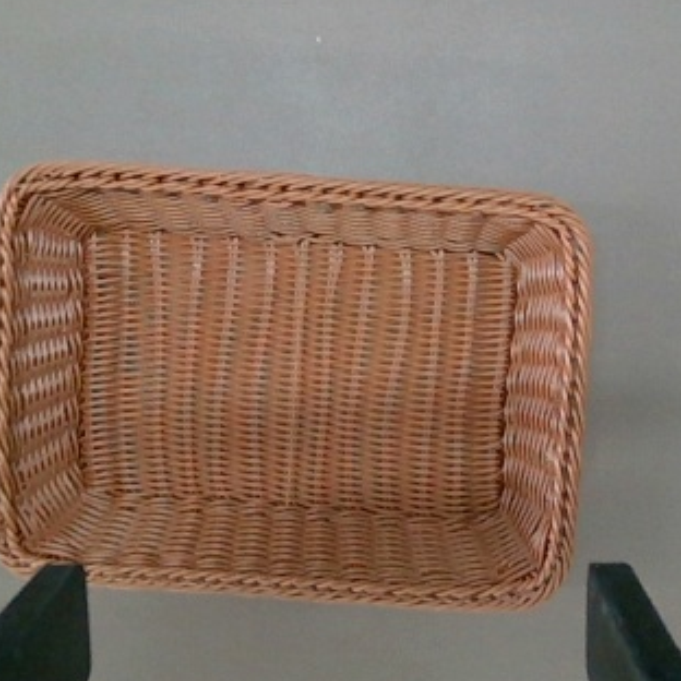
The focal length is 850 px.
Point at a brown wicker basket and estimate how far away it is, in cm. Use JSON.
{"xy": [267, 385], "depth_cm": 54.3}
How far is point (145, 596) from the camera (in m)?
0.554
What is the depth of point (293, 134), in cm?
54.2
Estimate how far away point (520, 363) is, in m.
0.531
